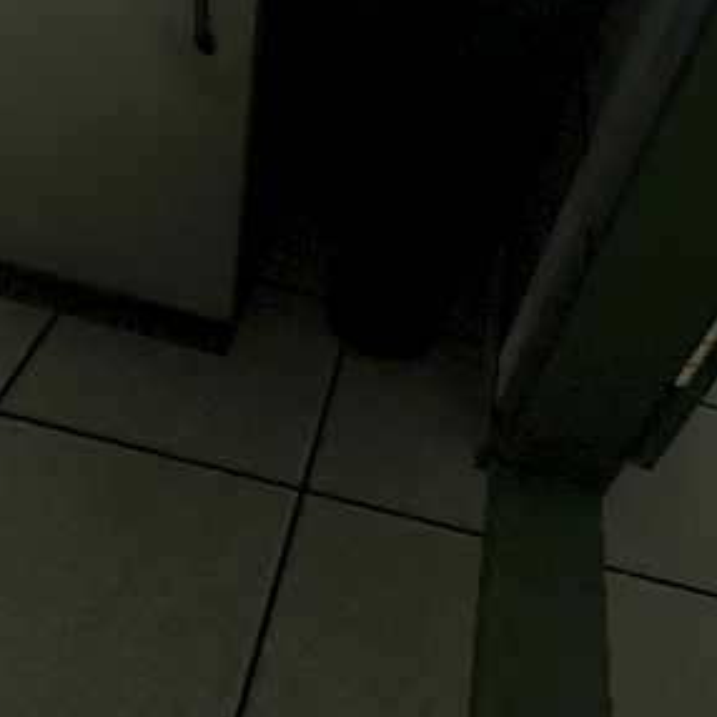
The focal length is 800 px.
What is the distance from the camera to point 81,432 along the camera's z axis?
129 centimetres

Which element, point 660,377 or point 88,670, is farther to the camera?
point 660,377

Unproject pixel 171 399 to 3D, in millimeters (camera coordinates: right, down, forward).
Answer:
(-313, 83, 1385)

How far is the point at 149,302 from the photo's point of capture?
1392mm

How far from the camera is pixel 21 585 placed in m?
1.07

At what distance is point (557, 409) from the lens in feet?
4.19

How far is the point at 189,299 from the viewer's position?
1.37m

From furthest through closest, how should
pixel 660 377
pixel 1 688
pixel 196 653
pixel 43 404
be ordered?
pixel 43 404
pixel 660 377
pixel 196 653
pixel 1 688

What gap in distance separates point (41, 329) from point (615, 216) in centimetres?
97

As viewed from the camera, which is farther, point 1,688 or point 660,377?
point 660,377

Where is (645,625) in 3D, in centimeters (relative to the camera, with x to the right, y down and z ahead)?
(46, 43, 121)

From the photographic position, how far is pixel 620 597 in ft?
4.07

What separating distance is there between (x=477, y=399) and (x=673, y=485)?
40 centimetres

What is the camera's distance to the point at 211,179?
1230 millimetres

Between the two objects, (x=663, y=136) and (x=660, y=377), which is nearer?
(x=663, y=136)

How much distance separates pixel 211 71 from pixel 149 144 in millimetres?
149

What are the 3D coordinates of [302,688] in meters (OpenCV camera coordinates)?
(-0.08, 0.45, 1.03)

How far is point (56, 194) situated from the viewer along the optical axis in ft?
4.24

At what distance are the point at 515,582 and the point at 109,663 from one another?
1.97 ft

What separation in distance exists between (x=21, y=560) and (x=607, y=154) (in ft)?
3.15

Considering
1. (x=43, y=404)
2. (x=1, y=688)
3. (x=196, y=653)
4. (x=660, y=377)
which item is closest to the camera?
(x=1, y=688)

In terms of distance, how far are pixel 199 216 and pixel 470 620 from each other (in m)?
0.73

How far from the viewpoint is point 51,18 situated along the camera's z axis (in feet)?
3.72
